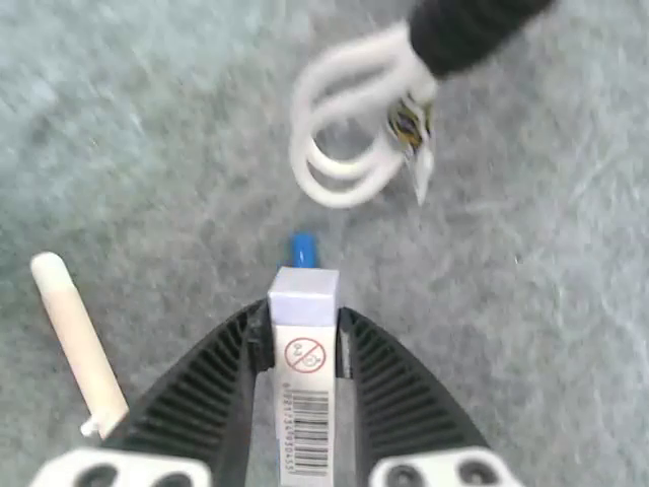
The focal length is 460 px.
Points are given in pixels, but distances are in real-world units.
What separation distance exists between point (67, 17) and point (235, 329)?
0.172 metres

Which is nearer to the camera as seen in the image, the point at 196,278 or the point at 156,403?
the point at 156,403

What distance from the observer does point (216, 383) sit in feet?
0.322

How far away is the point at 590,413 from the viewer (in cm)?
21.1

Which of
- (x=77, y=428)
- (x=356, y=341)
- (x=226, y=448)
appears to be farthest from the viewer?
(x=77, y=428)

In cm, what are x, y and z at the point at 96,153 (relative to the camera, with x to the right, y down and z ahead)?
(-9.5, -3.7, 19.7)

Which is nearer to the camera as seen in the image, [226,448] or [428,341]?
[226,448]

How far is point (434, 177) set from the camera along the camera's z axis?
8.49 inches

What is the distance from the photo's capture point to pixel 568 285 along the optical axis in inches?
8.57

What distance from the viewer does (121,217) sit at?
19.5 cm

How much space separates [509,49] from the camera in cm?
23.0

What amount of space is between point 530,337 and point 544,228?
5.2 centimetres

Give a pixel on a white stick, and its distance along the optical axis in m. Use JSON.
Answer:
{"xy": [79, 345], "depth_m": 0.183}

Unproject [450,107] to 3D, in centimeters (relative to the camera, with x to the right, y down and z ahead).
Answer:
(6.3, -6.4, 22.1)

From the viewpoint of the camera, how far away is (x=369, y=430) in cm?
8.7

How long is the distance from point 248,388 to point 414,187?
13.6cm

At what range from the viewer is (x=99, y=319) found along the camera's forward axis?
189 mm

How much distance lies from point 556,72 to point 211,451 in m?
0.238
